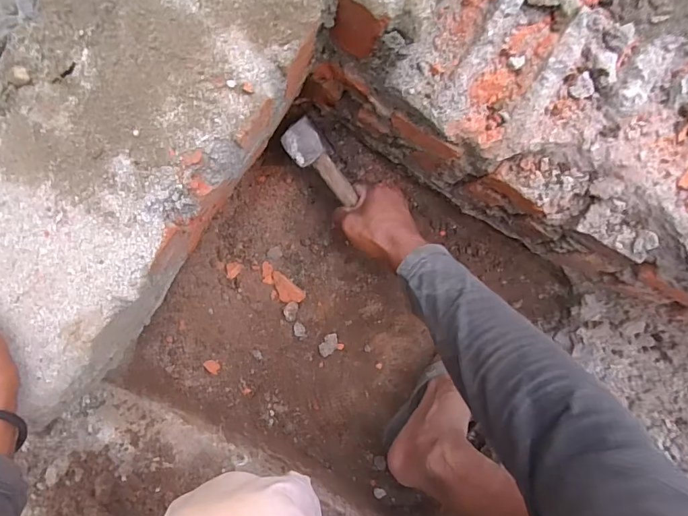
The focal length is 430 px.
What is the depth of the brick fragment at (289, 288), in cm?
60.2
